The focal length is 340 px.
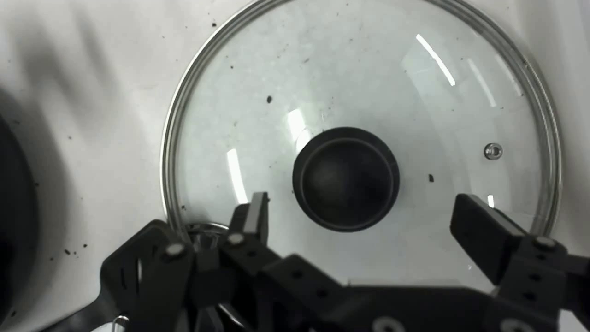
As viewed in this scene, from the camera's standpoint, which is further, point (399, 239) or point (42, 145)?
point (42, 145)

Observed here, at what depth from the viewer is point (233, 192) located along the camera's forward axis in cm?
24.0

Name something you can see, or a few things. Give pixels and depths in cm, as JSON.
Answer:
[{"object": "lid", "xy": [286, 78], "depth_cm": 22.7}]

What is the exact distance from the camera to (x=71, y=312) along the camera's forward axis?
0.27 meters

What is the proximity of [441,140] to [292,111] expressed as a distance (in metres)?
0.10

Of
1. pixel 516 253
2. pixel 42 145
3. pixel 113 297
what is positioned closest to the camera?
pixel 516 253

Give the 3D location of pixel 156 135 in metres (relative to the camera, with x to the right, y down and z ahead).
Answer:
(-0.101, -0.023, 0.245)

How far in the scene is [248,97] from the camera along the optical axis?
0.761 ft

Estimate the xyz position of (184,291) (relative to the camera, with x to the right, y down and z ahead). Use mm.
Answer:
(-30, 34, 92)

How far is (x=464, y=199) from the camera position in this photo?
0.491 feet

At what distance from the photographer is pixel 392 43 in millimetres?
215

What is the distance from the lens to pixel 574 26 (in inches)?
7.84

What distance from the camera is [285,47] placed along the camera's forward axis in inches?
8.85

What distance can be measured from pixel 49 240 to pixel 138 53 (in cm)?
16.5

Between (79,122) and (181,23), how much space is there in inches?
4.26

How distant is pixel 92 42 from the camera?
0.24 m

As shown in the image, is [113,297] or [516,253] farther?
[113,297]

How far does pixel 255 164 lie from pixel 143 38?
0.12 meters
